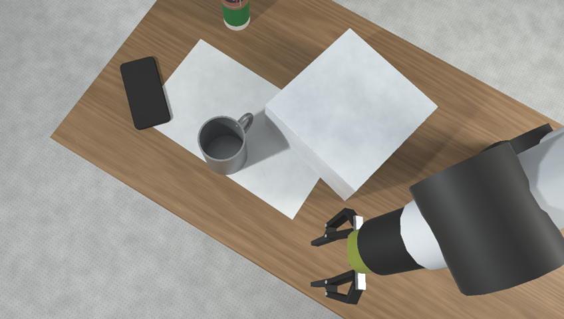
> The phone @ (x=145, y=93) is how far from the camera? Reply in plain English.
That's 32.9in.
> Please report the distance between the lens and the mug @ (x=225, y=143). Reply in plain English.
It's 32.3in away.
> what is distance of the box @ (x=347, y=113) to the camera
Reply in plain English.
Close to 29.4in.
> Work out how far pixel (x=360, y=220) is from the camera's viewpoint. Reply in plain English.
Roughly 22.2in from the viewpoint.
